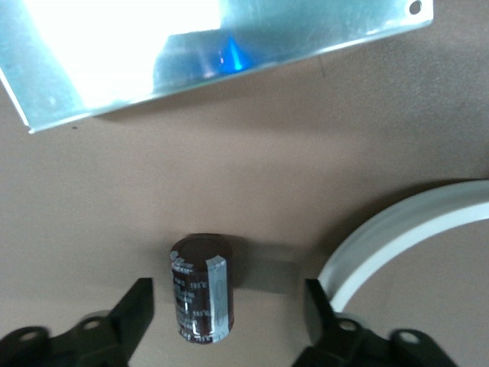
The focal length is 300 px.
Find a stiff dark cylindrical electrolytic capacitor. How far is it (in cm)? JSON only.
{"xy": [201, 287], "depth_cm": 13.0}
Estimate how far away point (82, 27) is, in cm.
8.6
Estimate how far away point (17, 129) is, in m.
0.137
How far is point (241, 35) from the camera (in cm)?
8.6
